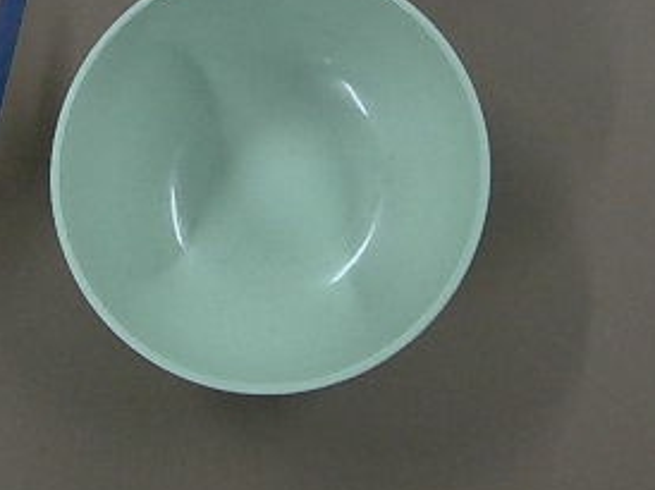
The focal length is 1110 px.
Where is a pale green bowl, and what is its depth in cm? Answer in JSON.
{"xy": [268, 170], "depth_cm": 38.6}
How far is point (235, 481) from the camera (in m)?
0.377
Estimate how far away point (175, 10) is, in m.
0.354
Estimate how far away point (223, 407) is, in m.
0.381
